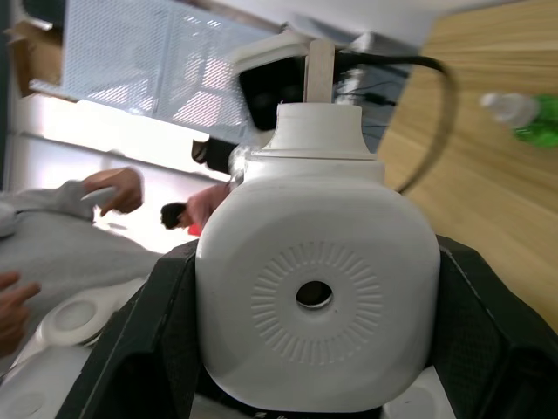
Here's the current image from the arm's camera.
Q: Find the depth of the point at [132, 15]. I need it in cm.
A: 118.6 centimetres
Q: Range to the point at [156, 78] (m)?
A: 1.289 metres
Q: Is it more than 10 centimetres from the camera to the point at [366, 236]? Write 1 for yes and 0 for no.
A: 0
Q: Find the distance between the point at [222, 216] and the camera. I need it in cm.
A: 7.5 centimetres
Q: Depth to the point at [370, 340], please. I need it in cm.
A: 7.9 centimetres
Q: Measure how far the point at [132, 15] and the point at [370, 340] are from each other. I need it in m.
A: 1.420 metres
